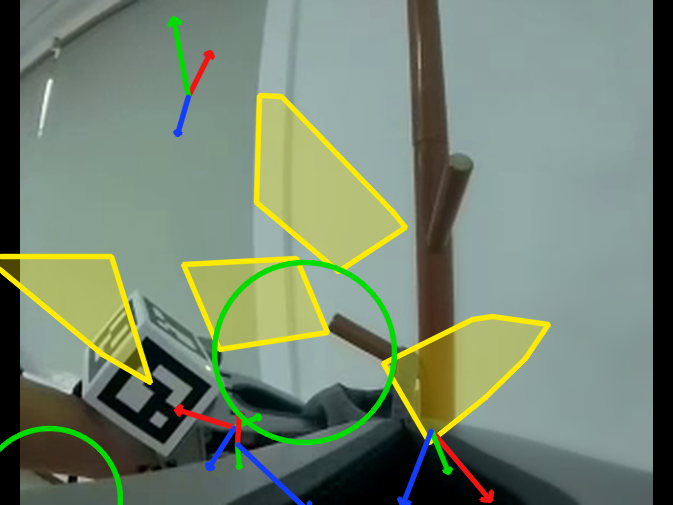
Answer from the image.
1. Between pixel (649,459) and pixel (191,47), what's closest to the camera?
Pixel (649,459)
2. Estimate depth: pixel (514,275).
24.3 inches
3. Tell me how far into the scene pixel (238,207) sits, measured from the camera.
37.6 inches
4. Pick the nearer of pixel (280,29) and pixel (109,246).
Pixel (280,29)
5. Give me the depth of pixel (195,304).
40.7 inches
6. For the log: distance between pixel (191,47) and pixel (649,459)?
68.2 inches
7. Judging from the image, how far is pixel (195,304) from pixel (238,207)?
13.2 inches
